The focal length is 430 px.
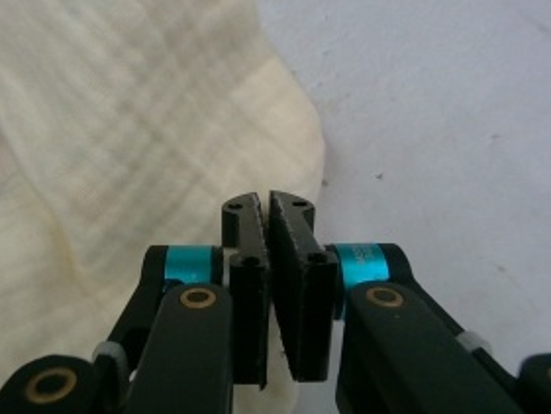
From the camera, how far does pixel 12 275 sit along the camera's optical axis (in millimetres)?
113

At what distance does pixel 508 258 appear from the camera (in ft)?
0.405

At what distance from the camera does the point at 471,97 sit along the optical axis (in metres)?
0.151

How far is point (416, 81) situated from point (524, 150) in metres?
0.041

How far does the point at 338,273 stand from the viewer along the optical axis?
7.9 centimetres

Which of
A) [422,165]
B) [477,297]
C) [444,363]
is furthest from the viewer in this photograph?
[422,165]

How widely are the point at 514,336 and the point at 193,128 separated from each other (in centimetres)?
10.9

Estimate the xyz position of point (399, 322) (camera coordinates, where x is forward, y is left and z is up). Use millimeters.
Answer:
(65, -18, -17)

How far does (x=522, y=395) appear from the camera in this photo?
58 mm

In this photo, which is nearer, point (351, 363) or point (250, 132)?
point (351, 363)

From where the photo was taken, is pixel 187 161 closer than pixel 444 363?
No

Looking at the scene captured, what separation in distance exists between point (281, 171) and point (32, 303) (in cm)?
8.2

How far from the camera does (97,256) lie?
122 millimetres

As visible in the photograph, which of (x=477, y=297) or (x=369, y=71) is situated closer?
(x=477, y=297)

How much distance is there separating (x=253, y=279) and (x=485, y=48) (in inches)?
5.24

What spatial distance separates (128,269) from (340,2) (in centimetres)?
13.7

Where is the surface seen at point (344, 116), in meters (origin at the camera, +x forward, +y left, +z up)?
(0.152, -0.023, 0.031)

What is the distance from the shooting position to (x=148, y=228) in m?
0.127

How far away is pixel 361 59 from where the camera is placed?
16.4 centimetres

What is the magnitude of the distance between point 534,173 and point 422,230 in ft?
0.122

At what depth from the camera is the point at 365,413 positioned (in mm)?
66

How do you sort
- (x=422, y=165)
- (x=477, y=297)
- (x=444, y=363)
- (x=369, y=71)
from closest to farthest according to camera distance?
(x=444, y=363)
(x=477, y=297)
(x=422, y=165)
(x=369, y=71)

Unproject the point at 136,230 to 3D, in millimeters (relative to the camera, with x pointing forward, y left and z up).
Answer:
(126, 43, -7)
